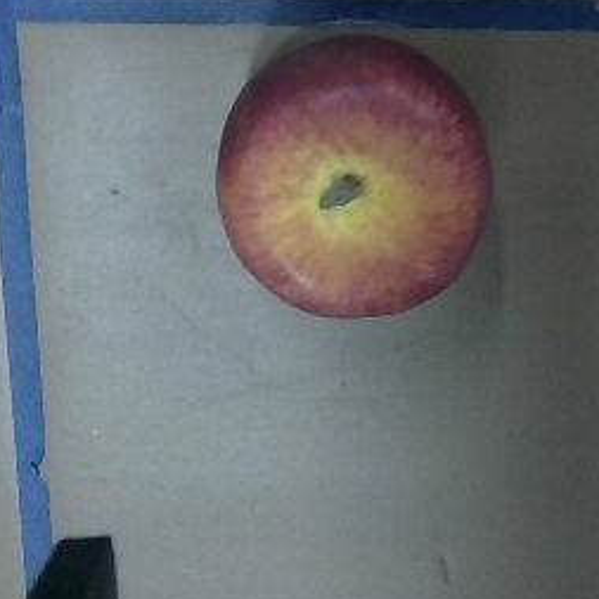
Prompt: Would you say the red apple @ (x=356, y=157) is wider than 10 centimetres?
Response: no

